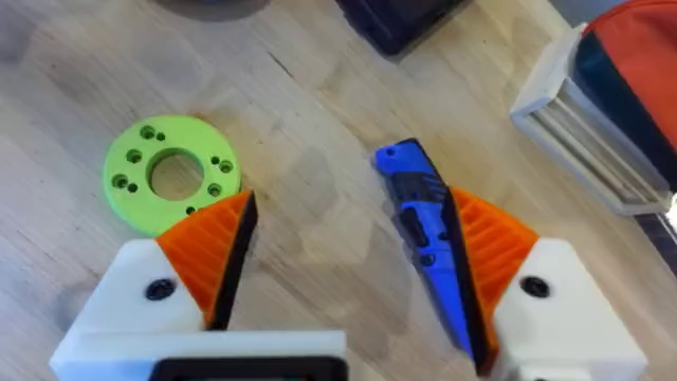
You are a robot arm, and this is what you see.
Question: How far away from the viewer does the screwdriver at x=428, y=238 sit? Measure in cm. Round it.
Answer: 31 cm

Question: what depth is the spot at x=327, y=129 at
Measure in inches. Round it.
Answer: 13 in

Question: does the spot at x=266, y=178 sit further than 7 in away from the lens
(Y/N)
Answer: Y

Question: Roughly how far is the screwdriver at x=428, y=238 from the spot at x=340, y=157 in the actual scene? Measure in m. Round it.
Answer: 0.10 m

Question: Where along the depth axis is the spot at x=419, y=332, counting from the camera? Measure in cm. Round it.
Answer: 33 cm

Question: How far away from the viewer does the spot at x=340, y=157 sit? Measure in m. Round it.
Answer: 0.34 m

